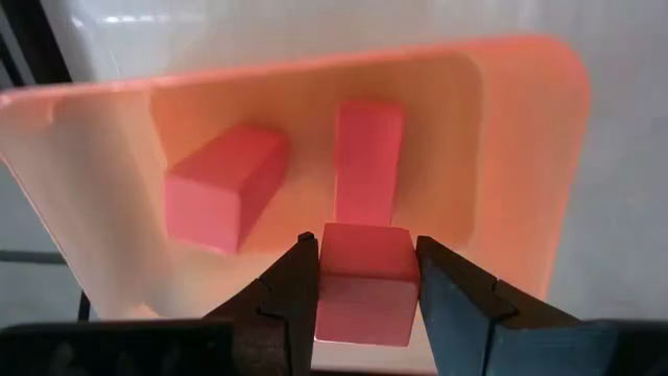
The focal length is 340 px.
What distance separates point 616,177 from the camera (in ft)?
0.521

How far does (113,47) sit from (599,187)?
0.804 ft

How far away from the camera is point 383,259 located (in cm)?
10.2

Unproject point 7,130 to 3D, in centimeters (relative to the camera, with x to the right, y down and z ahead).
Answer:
(-11.2, -2.1, 11.4)

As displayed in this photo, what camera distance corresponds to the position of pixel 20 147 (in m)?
0.118

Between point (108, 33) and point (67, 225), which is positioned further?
point (108, 33)

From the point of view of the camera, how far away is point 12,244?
4.856 feet

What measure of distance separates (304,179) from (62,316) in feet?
6.968

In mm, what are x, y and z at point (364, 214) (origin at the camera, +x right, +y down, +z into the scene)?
(14, 12, 167)

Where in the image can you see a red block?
[366, 282]

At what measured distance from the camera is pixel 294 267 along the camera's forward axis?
0.080m

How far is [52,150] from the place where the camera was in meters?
0.122

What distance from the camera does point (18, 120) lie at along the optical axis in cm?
11.4

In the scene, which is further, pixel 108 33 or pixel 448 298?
pixel 108 33

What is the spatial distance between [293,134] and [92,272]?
0.108 meters

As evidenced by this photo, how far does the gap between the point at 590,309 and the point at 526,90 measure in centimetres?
14.1

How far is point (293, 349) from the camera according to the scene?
2.65 inches
